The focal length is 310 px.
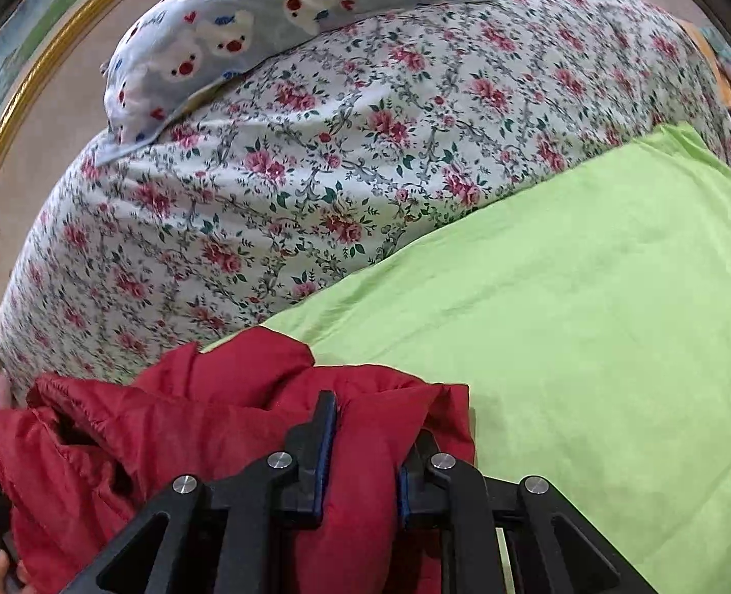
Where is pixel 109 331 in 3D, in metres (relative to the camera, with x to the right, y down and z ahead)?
(-0.380, 0.044, 0.351)

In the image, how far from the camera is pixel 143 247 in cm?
31.2

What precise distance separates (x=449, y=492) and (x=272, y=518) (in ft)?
0.14

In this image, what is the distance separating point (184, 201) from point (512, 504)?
37.9cm

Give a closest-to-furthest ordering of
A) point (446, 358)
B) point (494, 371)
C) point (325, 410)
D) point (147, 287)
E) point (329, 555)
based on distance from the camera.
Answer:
1. point (329, 555)
2. point (325, 410)
3. point (494, 371)
4. point (446, 358)
5. point (147, 287)

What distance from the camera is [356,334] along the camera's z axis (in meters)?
0.31

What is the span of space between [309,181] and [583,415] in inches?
12.70

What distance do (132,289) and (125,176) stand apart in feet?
0.49

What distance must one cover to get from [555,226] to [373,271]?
20.4cm

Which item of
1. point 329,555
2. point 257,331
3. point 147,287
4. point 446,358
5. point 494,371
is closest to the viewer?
point 329,555

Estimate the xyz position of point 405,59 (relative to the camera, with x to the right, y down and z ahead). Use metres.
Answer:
(0.050, -0.286, 0.296)

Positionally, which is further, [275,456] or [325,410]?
[325,410]

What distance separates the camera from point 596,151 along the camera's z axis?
323mm

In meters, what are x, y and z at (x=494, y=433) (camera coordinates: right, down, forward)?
(0.083, 0.086, 0.176)

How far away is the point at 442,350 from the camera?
24.2 centimetres

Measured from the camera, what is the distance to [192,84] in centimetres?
28.0

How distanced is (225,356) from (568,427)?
27.1 centimetres

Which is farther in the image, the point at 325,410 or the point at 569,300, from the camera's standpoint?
the point at 569,300

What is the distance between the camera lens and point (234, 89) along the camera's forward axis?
0.30m

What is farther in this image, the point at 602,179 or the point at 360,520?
the point at 602,179

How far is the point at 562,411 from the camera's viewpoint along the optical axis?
15.8 centimetres

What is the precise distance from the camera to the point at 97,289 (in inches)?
12.64

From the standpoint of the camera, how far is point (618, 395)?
5.47 inches
